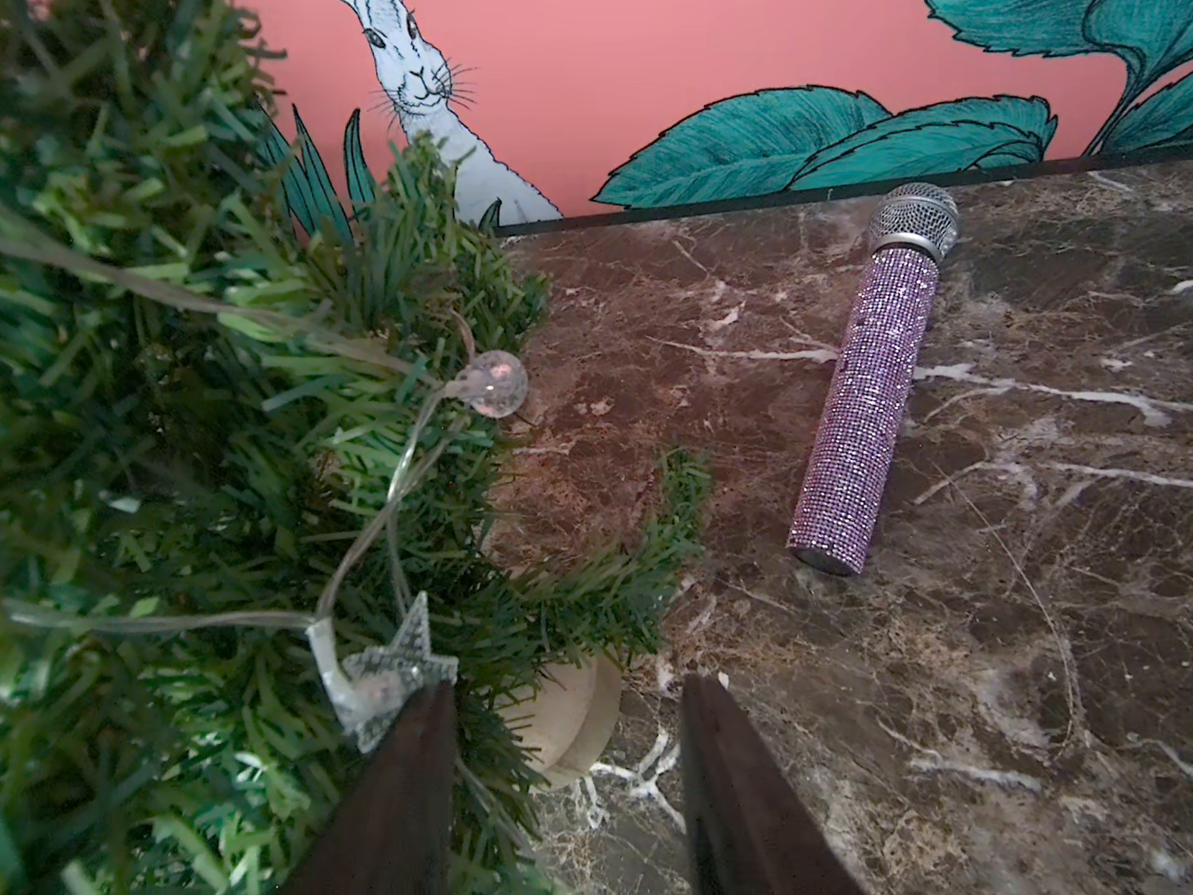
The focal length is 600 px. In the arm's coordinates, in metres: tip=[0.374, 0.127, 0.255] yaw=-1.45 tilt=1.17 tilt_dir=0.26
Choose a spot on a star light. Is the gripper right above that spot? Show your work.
Star light: pixel (400, 664)
Spot straight below the gripper: (716, 837)
Offset right in the picture ≈ -0.037 m
Offset up in the picture ≈ 0.014 m
Picture right, in the arm's axes = (cos(yaw), sin(yaw)) = (cos(-1.45), sin(-1.45)) = (0.121, -0.993)
Picture up, in the arm's axes = (-sin(yaw), cos(yaw)) = (0.993, 0.121)
Move = offset right · picture right + offset up · picture up = -0.037 · (0.121, -0.993) + 0.014 · (0.993, 0.121) = (0.009, 0.038) m
Goal = tip + move = (0.374, 0.127) + (0.009, 0.038) = (0.383, 0.165) m
Length of the move = √(0.009² + 0.038²) = 0.039 m
Lined up (within 0.02 m)? 0.039 ≥ 0.02, so no
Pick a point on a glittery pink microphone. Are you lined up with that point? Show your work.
Glittery pink microphone: pixel (865, 392)
Spot straight below the gripper: (716, 837)
Offset right in the picture ≈ 0.112 m
Offset up in the picture ≈ 0.179 m
Picture right, in the arm's axes = (cos(yaw), sin(yaw)) = (cos(-1.45), sin(-1.45)) = (0.121, -0.993)
Picture up, in the arm's axes = (-sin(yaw), cos(yaw)) = (0.993, 0.121)
Move = offset right · picture right + offset up · picture up = 0.112 · (0.121, -0.993) + 0.179 · (0.993, 0.121) = (0.191, -0.090) m
Goal = tip + move = (0.374, 0.127) + (0.191, -0.090) = (0.565, 0.037) m
Length of the move = √(0.191² + (-0.090)²) = 0.211 m
Lined up (within 0.02 m)? 0.211 ≥ 0.02, so no
